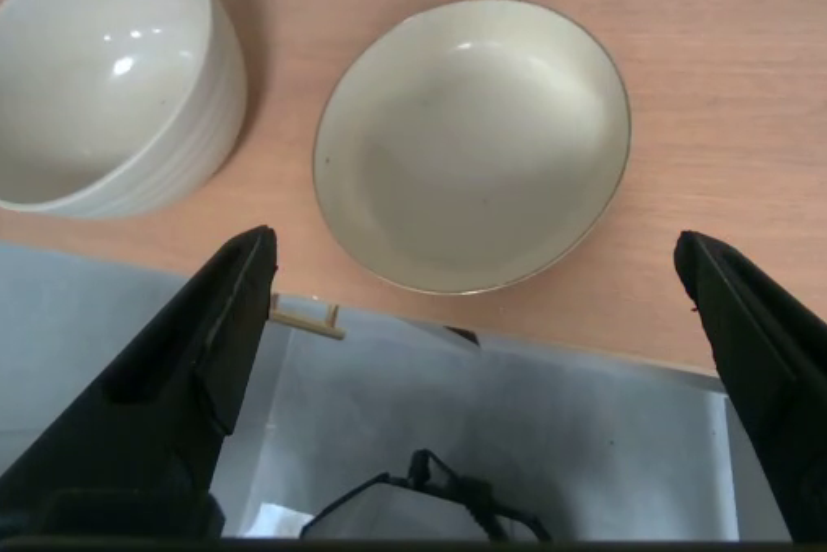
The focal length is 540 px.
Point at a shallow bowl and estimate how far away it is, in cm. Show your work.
Location: (476, 145)
Endpoints: (366, 267), (578, 24)
Size in pixels = sqrt((578 - 366)**2 + (267 - 24)**2) = 322 px
Physical size ~ 14.5 cm
Distance = focal length * physical size / size in pixels = 540 * 14.5 / 322 = 24.3 cm
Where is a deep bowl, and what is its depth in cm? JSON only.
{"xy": [93, 87], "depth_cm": 30.3}
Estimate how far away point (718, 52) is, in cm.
25.3
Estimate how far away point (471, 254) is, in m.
0.245
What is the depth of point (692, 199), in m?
0.233
